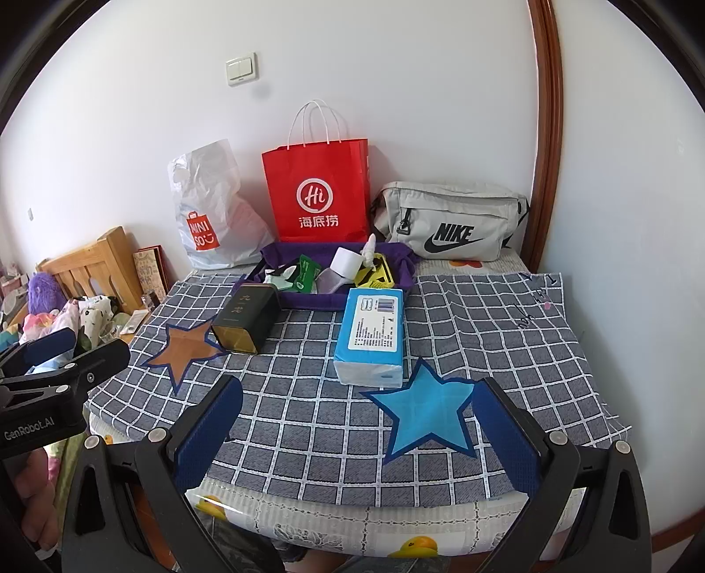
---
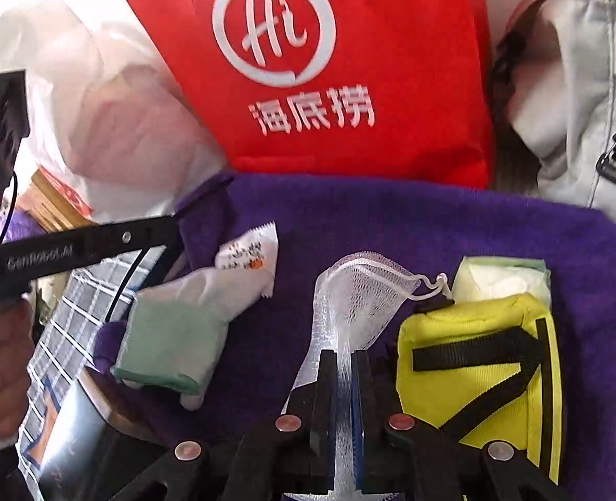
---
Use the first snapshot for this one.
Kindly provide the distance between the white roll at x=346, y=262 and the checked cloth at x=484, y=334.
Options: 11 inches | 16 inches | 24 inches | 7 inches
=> 11 inches
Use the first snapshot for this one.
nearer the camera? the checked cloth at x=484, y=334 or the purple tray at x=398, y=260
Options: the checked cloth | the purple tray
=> the checked cloth
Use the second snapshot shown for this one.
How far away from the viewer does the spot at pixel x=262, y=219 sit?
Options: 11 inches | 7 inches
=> 11 inches
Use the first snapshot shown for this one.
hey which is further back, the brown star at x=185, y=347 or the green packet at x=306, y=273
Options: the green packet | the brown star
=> the green packet
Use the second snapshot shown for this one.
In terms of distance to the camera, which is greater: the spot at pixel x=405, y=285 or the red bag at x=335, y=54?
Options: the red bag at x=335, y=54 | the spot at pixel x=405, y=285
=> the red bag at x=335, y=54
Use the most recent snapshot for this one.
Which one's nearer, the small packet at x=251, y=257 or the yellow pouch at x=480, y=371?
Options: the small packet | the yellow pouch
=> the yellow pouch
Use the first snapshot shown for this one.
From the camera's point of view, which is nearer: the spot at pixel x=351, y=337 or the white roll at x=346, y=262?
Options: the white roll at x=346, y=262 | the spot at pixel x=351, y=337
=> the spot at pixel x=351, y=337
